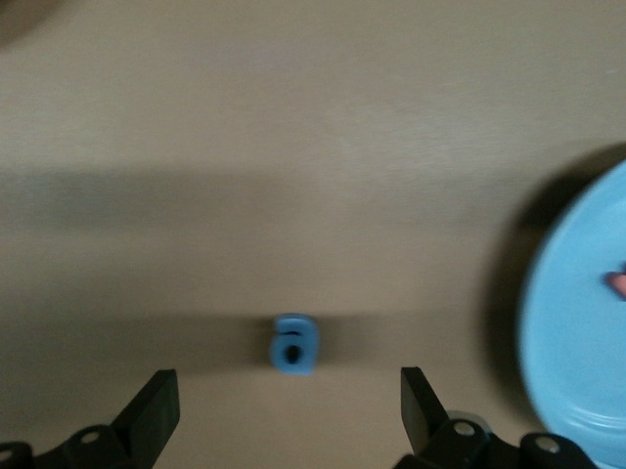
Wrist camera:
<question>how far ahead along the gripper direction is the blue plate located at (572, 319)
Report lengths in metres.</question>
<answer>0.055 meters</answer>
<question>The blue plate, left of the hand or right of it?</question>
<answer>Right</answer>
